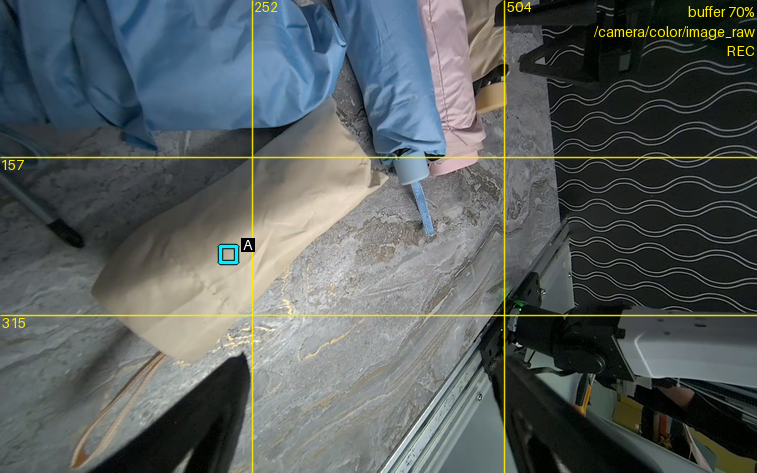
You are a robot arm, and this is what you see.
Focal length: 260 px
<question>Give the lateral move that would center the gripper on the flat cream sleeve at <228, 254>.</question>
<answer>For the flat cream sleeve at <228, 254>: 7.8 cm left.</answer>
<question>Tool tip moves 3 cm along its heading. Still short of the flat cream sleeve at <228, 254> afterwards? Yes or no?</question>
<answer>yes</answer>
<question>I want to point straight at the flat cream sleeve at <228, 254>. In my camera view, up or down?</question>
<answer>Up, toward the flat cream sleeve at <228, 254>.</answer>
